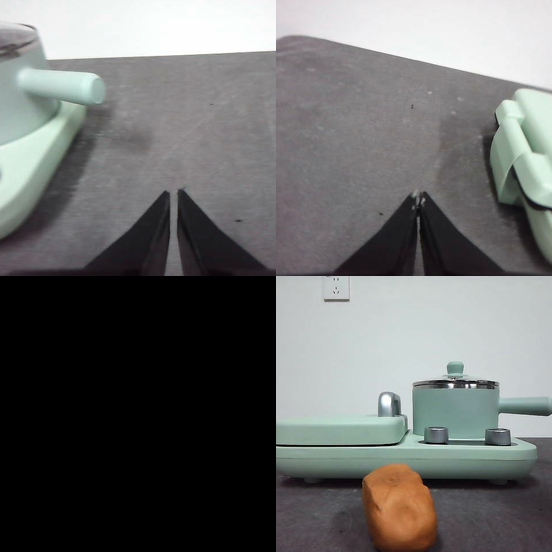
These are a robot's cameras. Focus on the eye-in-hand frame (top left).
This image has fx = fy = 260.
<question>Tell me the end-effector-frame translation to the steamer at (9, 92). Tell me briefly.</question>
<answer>Roughly 16.1 cm left, 2.1 cm up and 15.1 cm forward.</answer>
